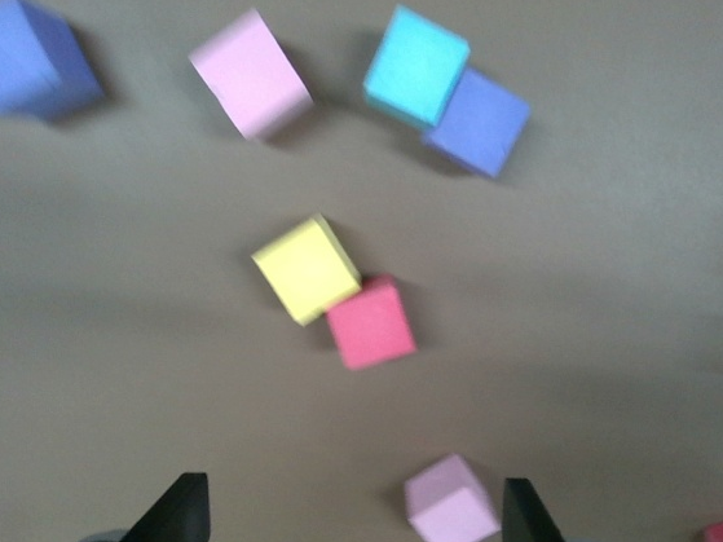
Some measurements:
[request] Looking at this image, would you say the purple block at (483, 120) sits within 700 mm of the gripper's fingertips in a direct line?
(A) No
(B) Yes
[reply] (B) Yes
[request] Is the pink block at (245, 67) positioned on the right of my jaws?
(A) Yes
(B) No
[reply] (B) No
